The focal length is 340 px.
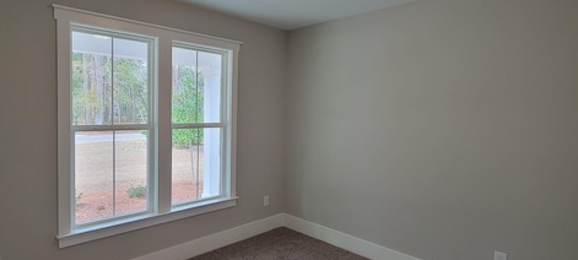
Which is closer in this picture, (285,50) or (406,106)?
(406,106)

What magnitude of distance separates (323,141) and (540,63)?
1.98m

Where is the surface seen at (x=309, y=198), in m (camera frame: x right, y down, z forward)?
(0.23, 0.79, 3.99)

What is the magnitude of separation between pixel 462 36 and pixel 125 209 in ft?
10.3

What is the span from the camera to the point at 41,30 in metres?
2.24

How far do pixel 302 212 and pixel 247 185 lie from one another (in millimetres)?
763

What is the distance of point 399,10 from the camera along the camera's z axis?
10.4 feet

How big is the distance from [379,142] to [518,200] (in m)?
1.14

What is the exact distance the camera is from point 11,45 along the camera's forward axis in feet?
6.96

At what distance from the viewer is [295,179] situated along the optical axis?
4138mm

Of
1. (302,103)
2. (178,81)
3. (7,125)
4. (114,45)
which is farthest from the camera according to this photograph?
(302,103)

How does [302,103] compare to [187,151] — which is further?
[302,103]

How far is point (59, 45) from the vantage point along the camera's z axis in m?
2.32

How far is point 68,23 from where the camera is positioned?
7.72 feet

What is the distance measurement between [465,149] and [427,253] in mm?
968

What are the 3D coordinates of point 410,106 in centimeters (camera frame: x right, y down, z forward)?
(107, -21, 315)

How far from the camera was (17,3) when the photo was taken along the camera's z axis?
7.01ft

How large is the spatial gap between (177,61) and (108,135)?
3.09 feet

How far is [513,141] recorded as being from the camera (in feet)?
8.62

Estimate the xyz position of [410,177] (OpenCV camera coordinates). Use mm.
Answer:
(1073, 423, 3160)

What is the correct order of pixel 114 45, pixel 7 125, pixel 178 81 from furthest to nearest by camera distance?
pixel 178 81, pixel 114 45, pixel 7 125

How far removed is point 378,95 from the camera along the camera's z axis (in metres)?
3.35
